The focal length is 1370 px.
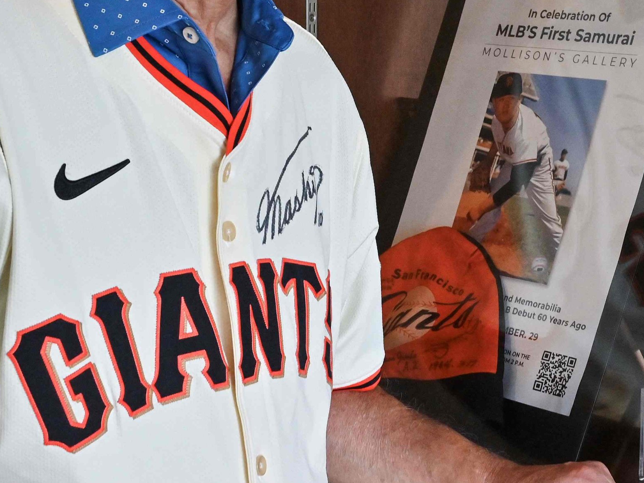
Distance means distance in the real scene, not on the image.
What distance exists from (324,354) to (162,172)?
0.85 feet

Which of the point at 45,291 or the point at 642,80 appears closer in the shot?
the point at 45,291

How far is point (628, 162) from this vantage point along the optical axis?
1.20m

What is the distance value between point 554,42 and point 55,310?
542mm

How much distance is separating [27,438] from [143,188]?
0.63ft

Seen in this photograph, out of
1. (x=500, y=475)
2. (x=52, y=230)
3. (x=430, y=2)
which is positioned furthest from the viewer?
(x=430, y=2)

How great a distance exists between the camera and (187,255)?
1.05 meters

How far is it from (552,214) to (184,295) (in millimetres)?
374

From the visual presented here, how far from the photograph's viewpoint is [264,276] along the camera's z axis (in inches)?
44.1

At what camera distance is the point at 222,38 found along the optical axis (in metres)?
1.17

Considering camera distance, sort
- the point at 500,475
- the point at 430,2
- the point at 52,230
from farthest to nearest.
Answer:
the point at 430,2
the point at 500,475
the point at 52,230

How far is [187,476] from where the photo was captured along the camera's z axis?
106cm

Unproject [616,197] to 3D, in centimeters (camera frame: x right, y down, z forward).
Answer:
(26, -4, 120)

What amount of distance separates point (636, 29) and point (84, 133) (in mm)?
512

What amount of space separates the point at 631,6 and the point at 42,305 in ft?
1.93

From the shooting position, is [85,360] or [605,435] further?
[605,435]

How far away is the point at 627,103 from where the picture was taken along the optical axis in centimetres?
120

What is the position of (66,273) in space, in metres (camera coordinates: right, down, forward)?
(-0.18, 0.02, 1.00)

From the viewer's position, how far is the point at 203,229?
1.07 metres

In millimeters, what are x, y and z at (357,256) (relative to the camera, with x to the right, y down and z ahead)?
(34, 13, 1281)

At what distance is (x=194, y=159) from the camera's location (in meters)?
1.06

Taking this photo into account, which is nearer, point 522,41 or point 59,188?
point 59,188

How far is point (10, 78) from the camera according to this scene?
972 mm
